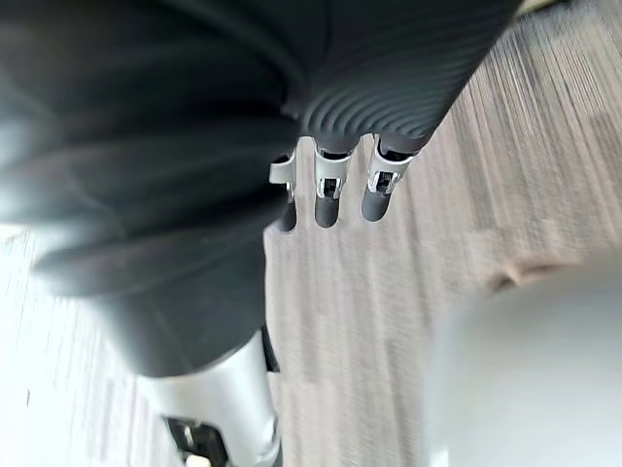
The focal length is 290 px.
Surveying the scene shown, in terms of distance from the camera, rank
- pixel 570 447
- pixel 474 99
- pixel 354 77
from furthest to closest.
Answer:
pixel 474 99 → pixel 570 447 → pixel 354 77

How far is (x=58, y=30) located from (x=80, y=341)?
1.40m

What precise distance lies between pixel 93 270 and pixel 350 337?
0.62 metres

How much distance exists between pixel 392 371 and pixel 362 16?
0.61m

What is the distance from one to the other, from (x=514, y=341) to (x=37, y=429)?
1.64 m

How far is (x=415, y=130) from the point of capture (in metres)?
0.09

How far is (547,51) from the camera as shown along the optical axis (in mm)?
543

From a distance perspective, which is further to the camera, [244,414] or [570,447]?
[570,447]

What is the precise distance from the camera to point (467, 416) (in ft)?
0.62

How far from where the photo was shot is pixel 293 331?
690mm

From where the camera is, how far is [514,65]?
0.57 metres

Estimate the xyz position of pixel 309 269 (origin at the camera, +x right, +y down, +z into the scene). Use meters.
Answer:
(0.015, 0.056, 0.704)

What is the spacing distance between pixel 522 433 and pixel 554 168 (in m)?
0.52

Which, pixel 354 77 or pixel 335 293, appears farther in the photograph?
pixel 335 293

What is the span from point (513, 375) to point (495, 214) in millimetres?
446

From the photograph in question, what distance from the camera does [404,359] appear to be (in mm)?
559

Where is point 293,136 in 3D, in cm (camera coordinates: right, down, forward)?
(-0.2, -2.4, 6.5)

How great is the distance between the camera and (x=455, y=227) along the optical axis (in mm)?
562

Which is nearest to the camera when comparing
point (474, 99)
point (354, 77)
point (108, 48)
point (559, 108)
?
point (108, 48)

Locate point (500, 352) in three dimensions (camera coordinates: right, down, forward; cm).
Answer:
(12.3, 6.7, 18.3)

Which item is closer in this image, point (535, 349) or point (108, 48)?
point (108, 48)

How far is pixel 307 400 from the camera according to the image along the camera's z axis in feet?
2.09

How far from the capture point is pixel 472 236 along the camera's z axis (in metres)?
0.54
